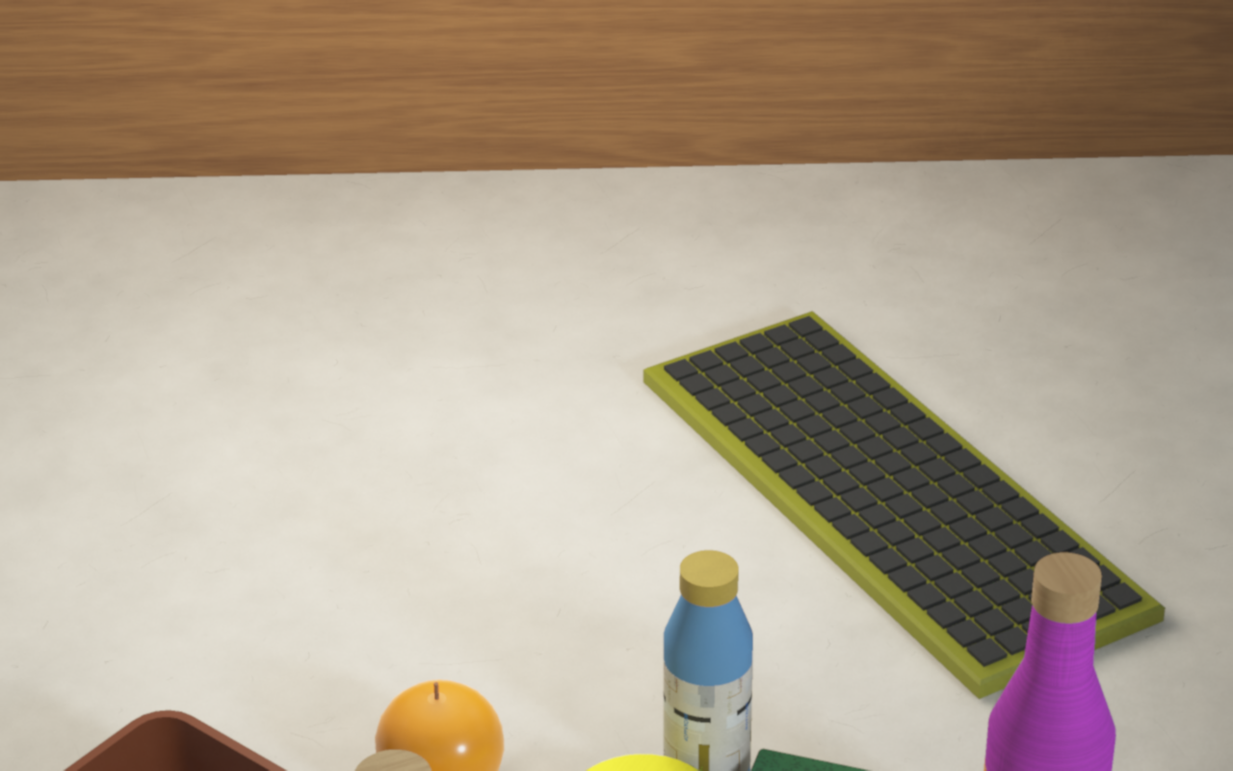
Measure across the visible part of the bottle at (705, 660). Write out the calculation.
Actual size ≈ 4.6 cm
Endpoints: (663, 660), (752, 660)
Apparent size = 752 - 663 = 89 px
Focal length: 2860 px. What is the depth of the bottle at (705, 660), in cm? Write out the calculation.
Distance from the camera = focal length * actual size / apparent size = 2860 * 4.6 / 89 = 147.8 cm
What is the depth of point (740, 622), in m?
1.449
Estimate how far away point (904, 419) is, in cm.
176.3
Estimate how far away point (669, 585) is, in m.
1.659
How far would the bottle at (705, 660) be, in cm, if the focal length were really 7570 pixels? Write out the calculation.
Distance from the camera = focal length * actual size / apparent size = 7570 * 4.6 / 89 = 391.3 cm
